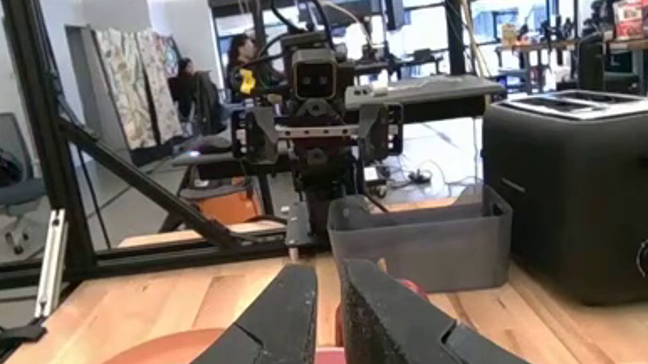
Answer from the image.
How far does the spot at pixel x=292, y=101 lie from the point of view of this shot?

Roughly 58.9 centimetres.

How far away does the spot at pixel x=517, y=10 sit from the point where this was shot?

Roughly 501.6 centimetres.

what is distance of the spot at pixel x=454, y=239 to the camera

Roughly 57.5 centimetres.

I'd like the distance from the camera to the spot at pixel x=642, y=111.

Roughly 49.2 centimetres.

